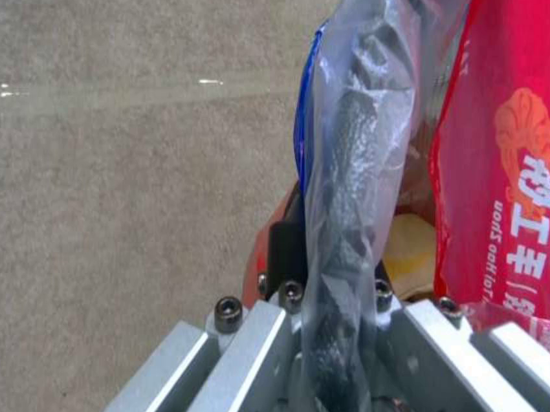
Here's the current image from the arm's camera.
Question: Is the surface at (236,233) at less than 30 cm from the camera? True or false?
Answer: False.

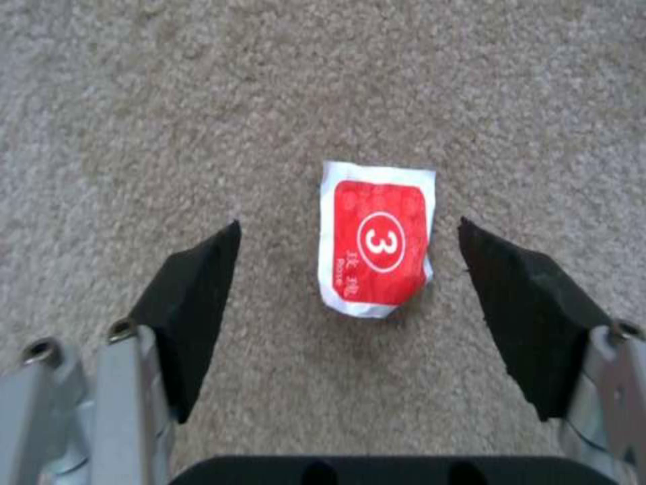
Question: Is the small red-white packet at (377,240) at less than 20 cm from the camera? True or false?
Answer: True.

